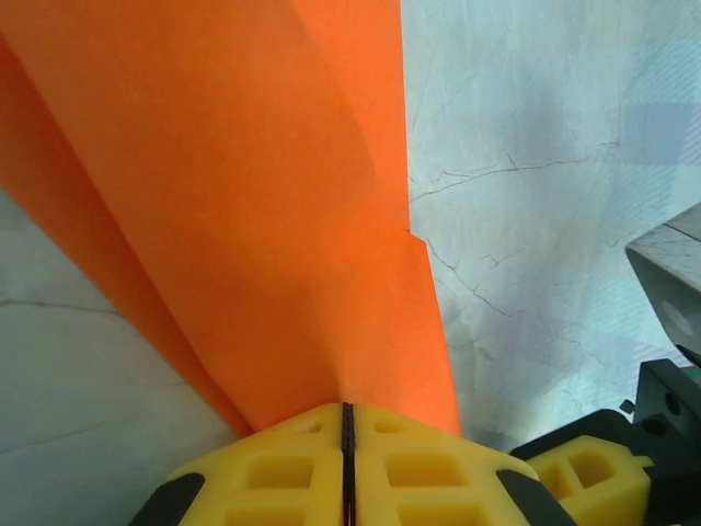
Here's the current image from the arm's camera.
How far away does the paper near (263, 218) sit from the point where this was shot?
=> 7.3 cm
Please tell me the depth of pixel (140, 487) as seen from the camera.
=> 6.7 cm
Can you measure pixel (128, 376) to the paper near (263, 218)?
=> 3.2 cm
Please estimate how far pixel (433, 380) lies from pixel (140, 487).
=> 7.5 cm
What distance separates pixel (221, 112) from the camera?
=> 6.5 cm
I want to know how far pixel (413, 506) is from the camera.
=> 5.7 cm
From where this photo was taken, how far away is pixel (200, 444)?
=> 7.3 cm
